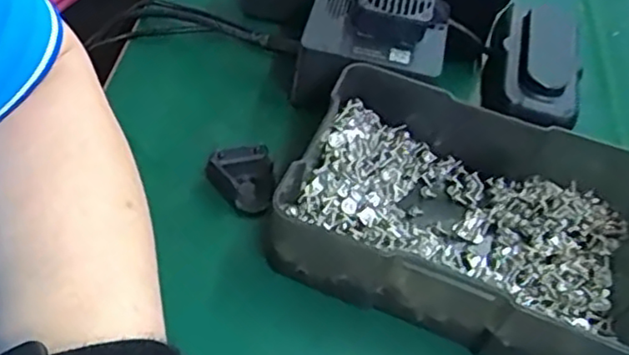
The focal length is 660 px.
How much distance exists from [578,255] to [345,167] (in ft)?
0.39

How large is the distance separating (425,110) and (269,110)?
9.0 cm

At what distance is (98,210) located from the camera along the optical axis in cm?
23.9

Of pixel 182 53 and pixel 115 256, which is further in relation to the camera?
pixel 182 53

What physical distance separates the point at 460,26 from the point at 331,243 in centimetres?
18.5

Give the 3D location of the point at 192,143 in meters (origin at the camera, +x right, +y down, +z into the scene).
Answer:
(-0.069, -0.019, 0.364)

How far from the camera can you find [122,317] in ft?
0.71

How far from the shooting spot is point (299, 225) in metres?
0.28

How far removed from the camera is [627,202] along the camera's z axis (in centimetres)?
34.9

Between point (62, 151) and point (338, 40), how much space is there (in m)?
0.17

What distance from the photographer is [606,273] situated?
33.0cm

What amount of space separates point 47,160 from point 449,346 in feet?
0.64

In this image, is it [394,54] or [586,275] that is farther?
[394,54]

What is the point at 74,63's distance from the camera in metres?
0.29

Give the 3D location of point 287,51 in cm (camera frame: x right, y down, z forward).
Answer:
(-1.7, -7.5, 39.5)

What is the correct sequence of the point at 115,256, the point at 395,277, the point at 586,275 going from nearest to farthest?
the point at 115,256, the point at 395,277, the point at 586,275

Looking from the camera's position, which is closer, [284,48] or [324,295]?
[324,295]

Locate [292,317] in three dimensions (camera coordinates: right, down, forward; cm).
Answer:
(-1.0, 6.5, 30.3)

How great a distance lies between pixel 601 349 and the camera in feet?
0.88

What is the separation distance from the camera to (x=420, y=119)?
0.36 m

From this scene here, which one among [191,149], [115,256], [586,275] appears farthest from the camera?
[191,149]

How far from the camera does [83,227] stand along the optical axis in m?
0.23
